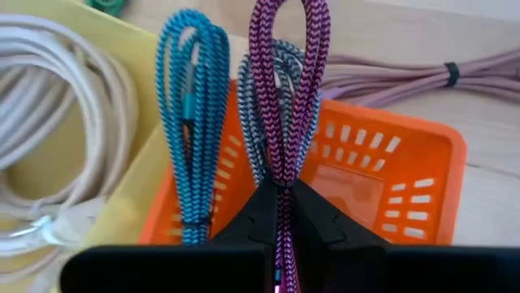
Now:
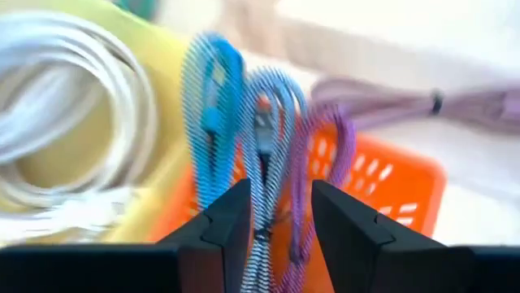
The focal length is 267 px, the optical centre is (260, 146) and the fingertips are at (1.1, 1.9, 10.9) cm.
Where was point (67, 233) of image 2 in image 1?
[45, 251]
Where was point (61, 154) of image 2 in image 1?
[45, 164]
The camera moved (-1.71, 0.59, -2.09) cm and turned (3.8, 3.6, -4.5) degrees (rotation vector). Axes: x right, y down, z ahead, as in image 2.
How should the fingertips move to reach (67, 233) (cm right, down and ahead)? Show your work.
Match in image 1: (45, 251)
Lens distortion: small
With the camera's turn undone = (45, 251) rotated by (-3.8, -3.6, 4.5) degrees = (0, 259)
Disparity in x = 0 - 67 = -67 px
Pixels from centre = 0 - 260 = -260 px
Depth = (focal length × move right - pixels from centre × move ahead) / disparity = (267 × (-1.71) - (-260) × (-2.09)) / (-67) = (-456.57 - 543.4) / (-67) = -999.97 / (-67) = 14.9 cm
Right of the camera ≈ -10.9 cm
Down from the camera ≈ 5.0 cm
From the fingertips = (right, down, depth) - fingertips = (-10.9, 5.0, 14.9) - (1.1, 1.9, 10.9) = (-12.0, 3.1, 4.0) cm
Would closing now pinch that exact spot? no
